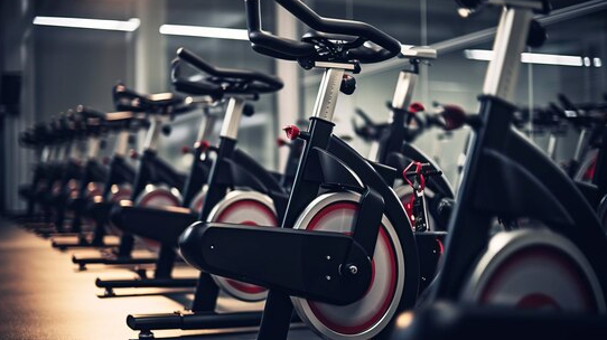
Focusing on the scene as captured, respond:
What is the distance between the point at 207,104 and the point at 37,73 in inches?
324

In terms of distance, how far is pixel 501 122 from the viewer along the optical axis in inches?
60.6

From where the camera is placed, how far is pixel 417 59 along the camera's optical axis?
9.84 feet

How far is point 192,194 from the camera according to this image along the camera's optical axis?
3.88m

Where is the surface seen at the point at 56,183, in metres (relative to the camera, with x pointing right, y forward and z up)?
(-3.04, 9.54, -0.17)

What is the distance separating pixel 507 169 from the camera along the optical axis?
152 centimetres

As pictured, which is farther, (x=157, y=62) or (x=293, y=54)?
(x=157, y=62)

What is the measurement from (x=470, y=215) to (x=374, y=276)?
2.66ft

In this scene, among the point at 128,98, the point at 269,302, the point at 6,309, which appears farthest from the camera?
the point at 128,98

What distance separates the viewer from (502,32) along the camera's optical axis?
62.0 inches

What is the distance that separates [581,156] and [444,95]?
224cm

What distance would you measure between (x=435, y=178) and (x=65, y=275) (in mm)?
2549

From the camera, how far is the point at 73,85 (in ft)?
36.9

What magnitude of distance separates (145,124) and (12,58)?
6.81 m

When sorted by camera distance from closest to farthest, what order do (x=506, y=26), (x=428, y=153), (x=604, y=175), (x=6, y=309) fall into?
(x=506, y=26) < (x=604, y=175) < (x=6, y=309) < (x=428, y=153)

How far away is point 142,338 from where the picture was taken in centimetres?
281

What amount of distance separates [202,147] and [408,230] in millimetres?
1429

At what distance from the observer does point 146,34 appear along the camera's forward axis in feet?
33.1

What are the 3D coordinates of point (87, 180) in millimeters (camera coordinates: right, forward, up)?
(-1871, 6726, -92)

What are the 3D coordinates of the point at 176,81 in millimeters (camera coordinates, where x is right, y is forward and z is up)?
(-527, 3209, 369)

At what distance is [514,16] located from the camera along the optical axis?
61.7 inches

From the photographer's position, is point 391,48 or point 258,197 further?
point 258,197

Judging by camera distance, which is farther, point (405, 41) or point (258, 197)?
point (405, 41)
